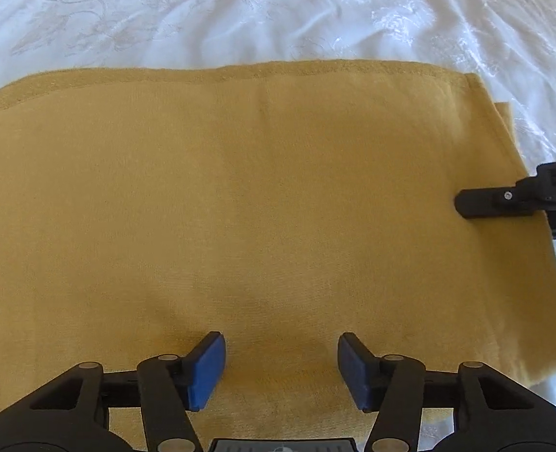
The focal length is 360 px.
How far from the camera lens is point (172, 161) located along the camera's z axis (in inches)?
7.79

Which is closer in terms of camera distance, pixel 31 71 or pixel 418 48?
pixel 31 71

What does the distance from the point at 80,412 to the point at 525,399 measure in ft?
0.349

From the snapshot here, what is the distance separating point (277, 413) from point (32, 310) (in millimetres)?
135

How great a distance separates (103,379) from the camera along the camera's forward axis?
8.5 cm

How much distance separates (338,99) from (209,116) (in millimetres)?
88

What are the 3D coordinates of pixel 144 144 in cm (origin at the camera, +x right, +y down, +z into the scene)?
(-7.9, -4.9, 20.1)

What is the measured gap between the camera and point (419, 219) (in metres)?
0.201

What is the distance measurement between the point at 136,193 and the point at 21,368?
114 millimetres

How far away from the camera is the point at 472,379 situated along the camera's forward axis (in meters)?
0.080

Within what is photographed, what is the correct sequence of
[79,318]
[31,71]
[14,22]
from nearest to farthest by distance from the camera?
[79,318]
[31,71]
[14,22]

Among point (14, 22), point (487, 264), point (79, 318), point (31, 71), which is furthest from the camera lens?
point (14, 22)

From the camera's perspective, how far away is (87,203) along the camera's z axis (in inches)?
7.12

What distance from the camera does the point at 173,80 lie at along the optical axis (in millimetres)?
232

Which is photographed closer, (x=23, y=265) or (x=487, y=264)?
(x=23, y=265)

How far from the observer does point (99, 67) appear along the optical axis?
9.05 inches

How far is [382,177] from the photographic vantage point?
0.210m

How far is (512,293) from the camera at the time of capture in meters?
0.187

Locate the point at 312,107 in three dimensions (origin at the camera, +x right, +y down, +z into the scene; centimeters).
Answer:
(2.2, -7.8, 22.9)

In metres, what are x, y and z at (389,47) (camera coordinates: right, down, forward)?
(0.097, -0.161, 0.284)

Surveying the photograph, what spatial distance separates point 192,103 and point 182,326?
0.140 meters

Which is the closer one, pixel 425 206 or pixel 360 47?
pixel 425 206

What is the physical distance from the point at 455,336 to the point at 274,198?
0.125 m
